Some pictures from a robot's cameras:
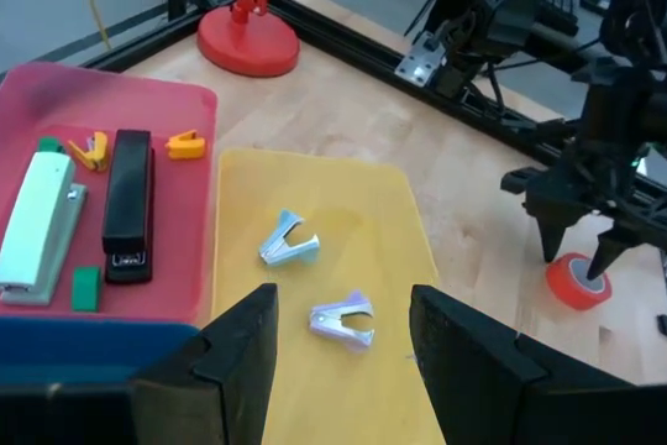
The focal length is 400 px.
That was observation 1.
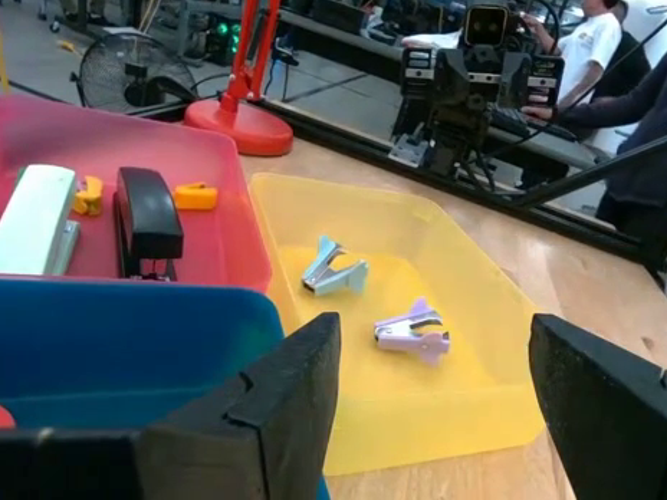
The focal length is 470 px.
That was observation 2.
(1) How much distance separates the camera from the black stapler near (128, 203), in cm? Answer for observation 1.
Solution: 31.7 centimetres
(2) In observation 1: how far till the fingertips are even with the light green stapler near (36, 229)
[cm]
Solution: 18.0 centimetres
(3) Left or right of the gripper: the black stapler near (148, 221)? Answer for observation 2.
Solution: left
